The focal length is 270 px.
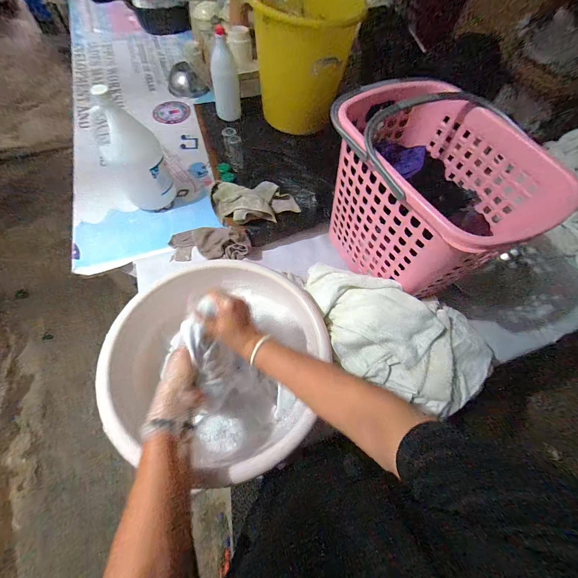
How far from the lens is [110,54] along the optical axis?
130.8 cm

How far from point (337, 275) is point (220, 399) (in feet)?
1.24

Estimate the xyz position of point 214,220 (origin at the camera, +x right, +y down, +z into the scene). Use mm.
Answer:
(-236, -217, 841)

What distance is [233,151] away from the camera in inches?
33.34

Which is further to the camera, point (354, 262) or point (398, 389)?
point (354, 262)

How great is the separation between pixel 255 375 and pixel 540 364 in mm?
625

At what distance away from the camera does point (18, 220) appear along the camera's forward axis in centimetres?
177.6

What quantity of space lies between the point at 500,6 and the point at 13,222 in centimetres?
273.0

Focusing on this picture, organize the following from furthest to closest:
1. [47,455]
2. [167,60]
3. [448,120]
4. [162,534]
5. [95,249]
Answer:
[167,60]
[47,455]
[95,249]
[448,120]
[162,534]

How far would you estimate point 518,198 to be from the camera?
1.753 feet

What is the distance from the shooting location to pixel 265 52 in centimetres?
78.2

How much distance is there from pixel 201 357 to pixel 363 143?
0.46m

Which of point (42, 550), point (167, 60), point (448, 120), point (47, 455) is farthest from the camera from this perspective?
point (167, 60)

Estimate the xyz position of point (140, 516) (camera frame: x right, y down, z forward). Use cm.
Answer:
(-16.5, 25.3, 29.5)

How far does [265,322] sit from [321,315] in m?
0.13

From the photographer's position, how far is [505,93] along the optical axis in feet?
3.40

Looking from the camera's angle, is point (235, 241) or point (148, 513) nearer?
point (148, 513)

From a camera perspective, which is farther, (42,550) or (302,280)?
(42,550)

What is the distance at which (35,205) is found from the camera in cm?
180.4

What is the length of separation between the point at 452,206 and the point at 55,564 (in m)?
1.87

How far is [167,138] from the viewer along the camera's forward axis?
1043 millimetres

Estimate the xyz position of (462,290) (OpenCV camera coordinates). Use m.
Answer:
(0.517, 0.004, 0.791)

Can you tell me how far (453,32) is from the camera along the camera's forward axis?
1.04 meters
